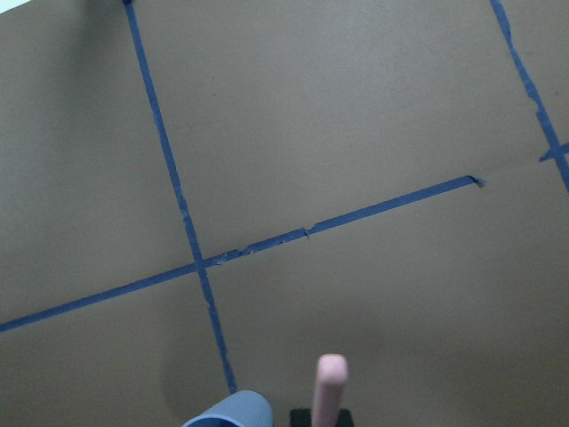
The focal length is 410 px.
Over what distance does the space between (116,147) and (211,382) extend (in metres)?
0.30

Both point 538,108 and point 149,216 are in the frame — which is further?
point 149,216

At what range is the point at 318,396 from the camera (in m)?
0.13

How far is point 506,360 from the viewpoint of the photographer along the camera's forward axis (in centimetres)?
40.2

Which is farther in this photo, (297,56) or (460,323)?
(297,56)

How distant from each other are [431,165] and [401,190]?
4.1 centimetres

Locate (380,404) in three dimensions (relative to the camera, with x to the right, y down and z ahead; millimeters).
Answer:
(96, 195, 418)

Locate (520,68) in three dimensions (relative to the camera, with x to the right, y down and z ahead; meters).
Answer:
(0.245, -0.150, 0.428)

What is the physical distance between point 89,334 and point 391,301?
1.139ft

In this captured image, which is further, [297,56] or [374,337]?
[297,56]

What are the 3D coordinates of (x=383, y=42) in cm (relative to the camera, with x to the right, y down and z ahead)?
(10.9, -18.8, 45.6)

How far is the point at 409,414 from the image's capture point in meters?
0.41

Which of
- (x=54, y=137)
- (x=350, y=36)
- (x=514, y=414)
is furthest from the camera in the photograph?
(x=54, y=137)

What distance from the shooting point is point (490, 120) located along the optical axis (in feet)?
1.40

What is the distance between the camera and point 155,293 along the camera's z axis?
18.56 inches

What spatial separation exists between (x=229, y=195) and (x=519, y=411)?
36.6 centimetres

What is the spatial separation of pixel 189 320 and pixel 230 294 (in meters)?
0.06

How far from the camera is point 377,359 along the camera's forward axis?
0.42m

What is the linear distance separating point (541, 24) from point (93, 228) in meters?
0.55

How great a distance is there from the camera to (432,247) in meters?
0.42

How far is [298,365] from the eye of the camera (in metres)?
0.44

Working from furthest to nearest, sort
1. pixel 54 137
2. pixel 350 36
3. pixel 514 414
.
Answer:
pixel 54 137 > pixel 350 36 > pixel 514 414

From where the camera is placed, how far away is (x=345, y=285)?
17.17 inches
